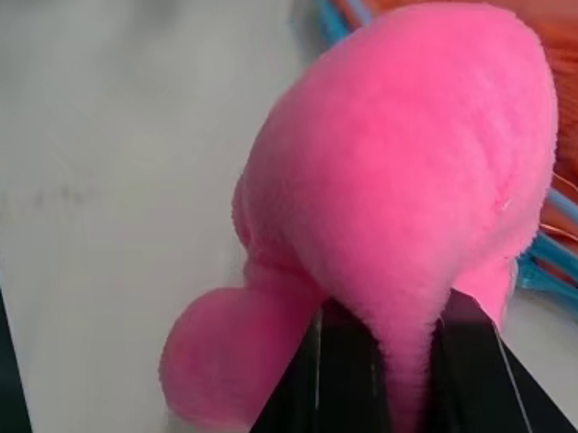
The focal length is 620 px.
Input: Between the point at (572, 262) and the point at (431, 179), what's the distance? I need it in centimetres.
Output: Roughly 12.7 centimeters
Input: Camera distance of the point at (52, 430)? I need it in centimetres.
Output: Roughly 19.5 centimeters
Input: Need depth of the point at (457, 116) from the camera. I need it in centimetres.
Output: Roughly 8.0 centimeters
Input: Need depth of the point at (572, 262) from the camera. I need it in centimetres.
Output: Roughly 18.0 centimeters
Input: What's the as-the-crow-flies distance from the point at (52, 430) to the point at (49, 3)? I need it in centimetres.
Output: Roughly 25.5 centimeters
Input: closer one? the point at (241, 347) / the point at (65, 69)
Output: The point at (241, 347)
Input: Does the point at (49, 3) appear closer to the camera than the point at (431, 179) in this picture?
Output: No
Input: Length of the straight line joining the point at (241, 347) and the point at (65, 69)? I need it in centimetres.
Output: Roughly 25.8 centimeters
